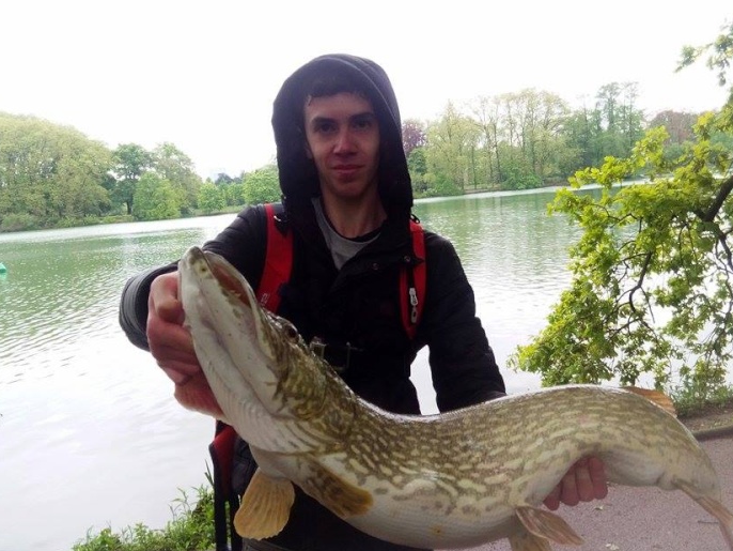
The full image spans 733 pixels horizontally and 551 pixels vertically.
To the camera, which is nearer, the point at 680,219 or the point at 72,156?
the point at 680,219

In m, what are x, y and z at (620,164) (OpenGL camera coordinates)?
(2.44, 1.07, -5.13)

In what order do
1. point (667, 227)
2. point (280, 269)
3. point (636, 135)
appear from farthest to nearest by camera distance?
point (636, 135), point (667, 227), point (280, 269)

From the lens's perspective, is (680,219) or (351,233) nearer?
(351,233)

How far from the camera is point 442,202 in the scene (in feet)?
127

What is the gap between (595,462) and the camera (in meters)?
1.69

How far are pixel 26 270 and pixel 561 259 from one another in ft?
63.4

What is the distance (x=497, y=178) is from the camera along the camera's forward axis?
45981 mm

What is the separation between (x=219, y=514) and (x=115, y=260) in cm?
2150

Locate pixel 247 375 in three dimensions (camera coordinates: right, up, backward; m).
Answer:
(-0.26, -0.22, -1.19)

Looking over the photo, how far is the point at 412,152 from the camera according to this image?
3970 cm

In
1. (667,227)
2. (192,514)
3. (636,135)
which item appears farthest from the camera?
(636,135)

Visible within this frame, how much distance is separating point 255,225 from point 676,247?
5.04 m

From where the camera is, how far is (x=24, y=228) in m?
50.8

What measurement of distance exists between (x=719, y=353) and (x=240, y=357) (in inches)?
242

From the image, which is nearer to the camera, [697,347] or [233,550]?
[233,550]

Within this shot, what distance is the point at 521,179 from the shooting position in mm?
44118

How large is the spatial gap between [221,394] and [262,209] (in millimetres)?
786

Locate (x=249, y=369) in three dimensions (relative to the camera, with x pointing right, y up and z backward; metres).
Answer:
(-0.25, -0.21, -1.18)

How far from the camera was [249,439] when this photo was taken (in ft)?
4.23

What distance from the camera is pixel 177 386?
4.34ft

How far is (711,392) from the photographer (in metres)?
5.77

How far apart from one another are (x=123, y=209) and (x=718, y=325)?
188ft
